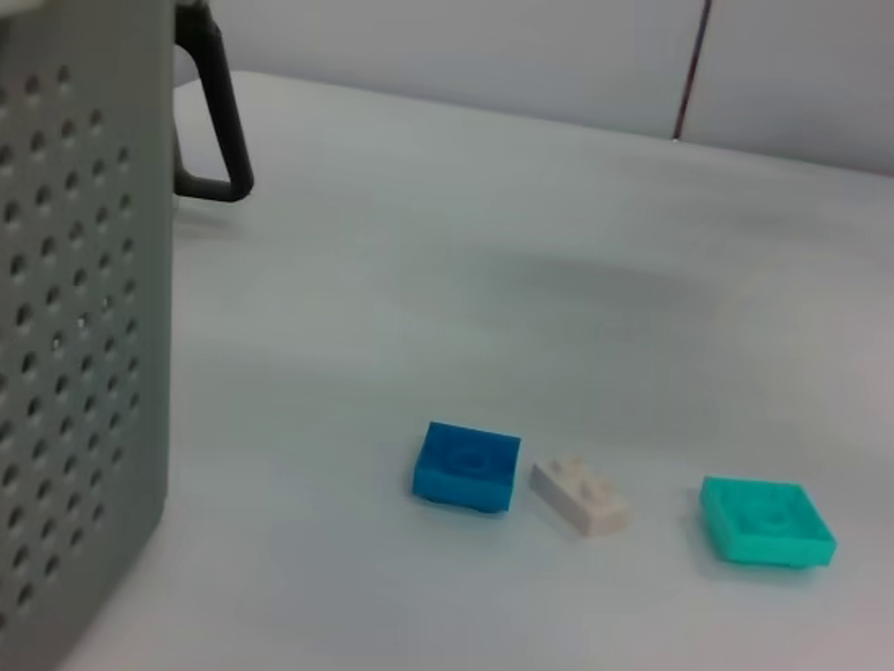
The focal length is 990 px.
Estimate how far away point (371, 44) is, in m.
0.788
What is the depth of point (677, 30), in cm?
71.3
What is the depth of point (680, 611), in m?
0.282
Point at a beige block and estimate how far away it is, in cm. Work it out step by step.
Position in the image: (577, 494)
Opposite edges: (548, 465), (618, 528)
Size in the image = sqrt((618 - 548)^2 + (528 - 465)^2) = 94 px
Real size: about 3.0 cm
Distance = focal length * real size / size in the image = 990 * 3.0 / 94 = 31.6 cm
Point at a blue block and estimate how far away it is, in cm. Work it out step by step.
Position in the image: (465, 467)
Opposite edges: (418, 459), (514, 477)
Size in the image = sqrt((514 - 418)^2 + (477 - 459)^2) = 98 px
Real size: about 3.1 cm
Distance = focal length * real size / size in the image = 990 * 3.1 / 98 = 31.3 cm
